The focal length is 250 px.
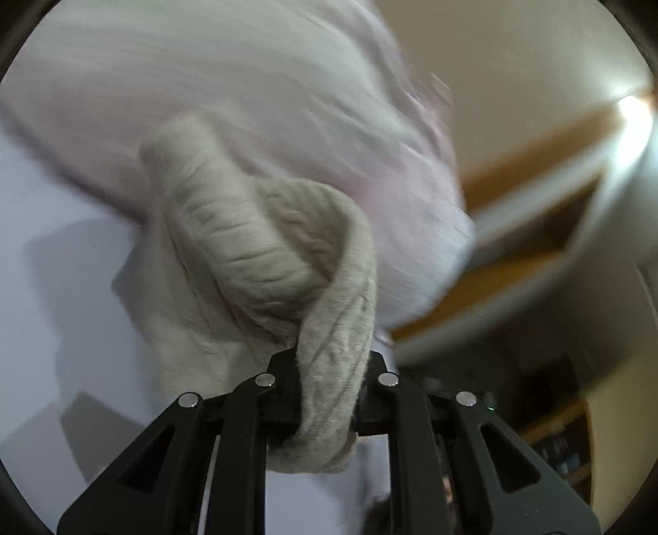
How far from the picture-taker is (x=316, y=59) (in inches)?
7.17

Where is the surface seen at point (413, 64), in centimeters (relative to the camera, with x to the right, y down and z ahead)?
(16.1, -38.5, 33.9)

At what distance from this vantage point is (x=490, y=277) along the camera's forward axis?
5.391 ft

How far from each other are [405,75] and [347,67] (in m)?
0.118

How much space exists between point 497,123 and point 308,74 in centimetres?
57.3

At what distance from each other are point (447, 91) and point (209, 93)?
48.5cm

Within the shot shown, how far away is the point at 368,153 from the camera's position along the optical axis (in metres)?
0.320

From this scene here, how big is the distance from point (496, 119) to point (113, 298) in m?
0.795

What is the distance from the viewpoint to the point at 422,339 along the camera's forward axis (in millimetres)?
1839

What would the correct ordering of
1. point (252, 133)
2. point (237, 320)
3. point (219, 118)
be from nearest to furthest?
point (237, 320) → point (219, 118) → point (252, 133)

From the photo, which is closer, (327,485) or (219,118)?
(219,118)

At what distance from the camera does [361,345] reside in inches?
3.18

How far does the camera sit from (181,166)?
4.58 inches

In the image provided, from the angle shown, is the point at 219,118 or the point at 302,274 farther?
the point at 219,118

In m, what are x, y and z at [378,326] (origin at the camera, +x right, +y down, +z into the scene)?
(0.134, 0.145, 0.643)

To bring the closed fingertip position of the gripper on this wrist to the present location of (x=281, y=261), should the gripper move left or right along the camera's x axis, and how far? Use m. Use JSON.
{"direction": "left", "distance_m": 0.021}

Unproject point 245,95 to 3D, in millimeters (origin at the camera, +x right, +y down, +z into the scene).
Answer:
(-72, -154, 176)

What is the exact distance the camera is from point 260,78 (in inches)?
6.74

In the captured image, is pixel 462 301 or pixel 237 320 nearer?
pixel 237 320

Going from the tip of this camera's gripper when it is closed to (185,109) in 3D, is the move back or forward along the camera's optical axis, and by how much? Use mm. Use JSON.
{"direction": "forward", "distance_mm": 26}

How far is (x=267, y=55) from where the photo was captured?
6.16 inches

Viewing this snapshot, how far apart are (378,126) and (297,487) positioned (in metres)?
0.442

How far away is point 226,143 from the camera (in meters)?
0.204

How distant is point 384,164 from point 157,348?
368mm

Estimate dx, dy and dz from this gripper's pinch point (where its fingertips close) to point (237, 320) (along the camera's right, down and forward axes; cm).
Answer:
(-5.1, -0.6, 0.8)

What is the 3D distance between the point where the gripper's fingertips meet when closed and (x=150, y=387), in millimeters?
141

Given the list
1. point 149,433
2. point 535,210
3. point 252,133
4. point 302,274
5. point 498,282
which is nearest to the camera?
point 149,433
